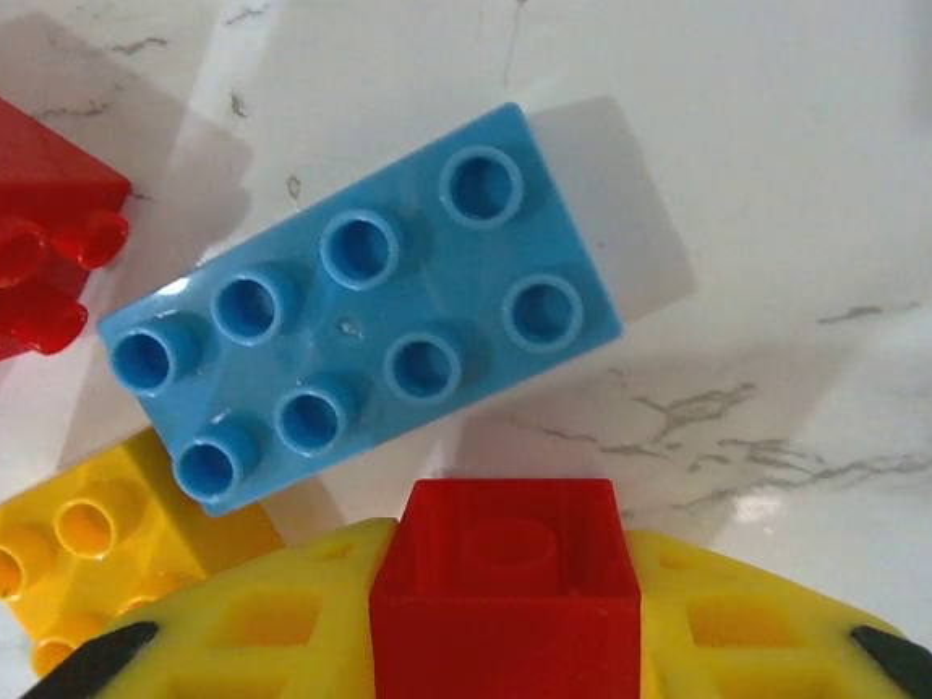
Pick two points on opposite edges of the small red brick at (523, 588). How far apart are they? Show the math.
Physical size ≈ 2.9 cm
Endpoints: (371, 588), (639, 588)
Size in pixels = 639 - 371 = 268 px
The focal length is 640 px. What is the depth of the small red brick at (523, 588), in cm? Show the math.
Depth = focal length · physical size / size in pixels = 640 · 2.9 / 268 = 6.9 cm
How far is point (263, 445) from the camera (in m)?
0.083
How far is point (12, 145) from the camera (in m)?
0.086
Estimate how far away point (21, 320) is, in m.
0.088
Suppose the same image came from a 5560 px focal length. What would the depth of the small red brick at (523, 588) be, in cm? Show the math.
Depth = focal length · physical size / size in pixels = 5560 · 2.9 / 268 = 60.2 cm
